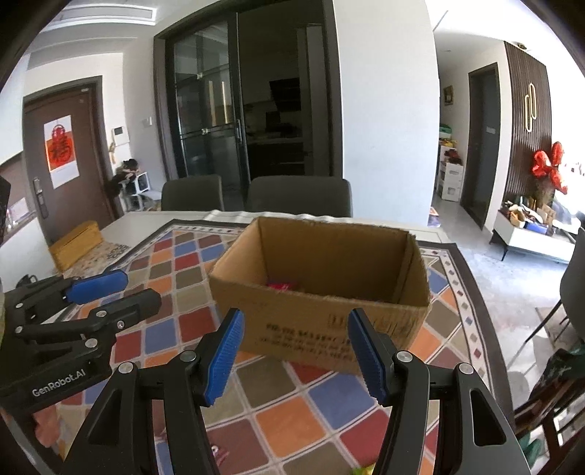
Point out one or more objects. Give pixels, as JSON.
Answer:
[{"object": "red packet", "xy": [281, 285]}, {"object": "yellow box", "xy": [75, 243]}]

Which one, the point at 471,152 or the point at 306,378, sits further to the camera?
the point at 471,152

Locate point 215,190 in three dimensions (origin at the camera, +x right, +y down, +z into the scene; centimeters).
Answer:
(-34.7, -26.6, 91.2)

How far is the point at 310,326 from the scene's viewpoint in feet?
0.729

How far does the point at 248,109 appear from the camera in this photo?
3141 millimetres

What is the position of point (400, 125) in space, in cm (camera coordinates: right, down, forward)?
(61.1, -73.8, 106.5)

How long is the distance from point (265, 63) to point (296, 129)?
1.285 metres

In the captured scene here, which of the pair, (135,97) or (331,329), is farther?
(135,97)

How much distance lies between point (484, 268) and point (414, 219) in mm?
981

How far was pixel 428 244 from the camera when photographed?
532 mm

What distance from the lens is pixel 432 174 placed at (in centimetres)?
115.3

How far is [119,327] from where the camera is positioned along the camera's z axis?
96mm

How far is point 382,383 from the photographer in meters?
0.065

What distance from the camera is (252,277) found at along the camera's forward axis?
344 millimetres

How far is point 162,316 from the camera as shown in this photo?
371 millimetres

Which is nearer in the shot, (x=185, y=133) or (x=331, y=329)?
(x=331, y=329)

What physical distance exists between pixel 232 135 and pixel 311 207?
1208 mm

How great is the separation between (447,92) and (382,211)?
347.8 cm
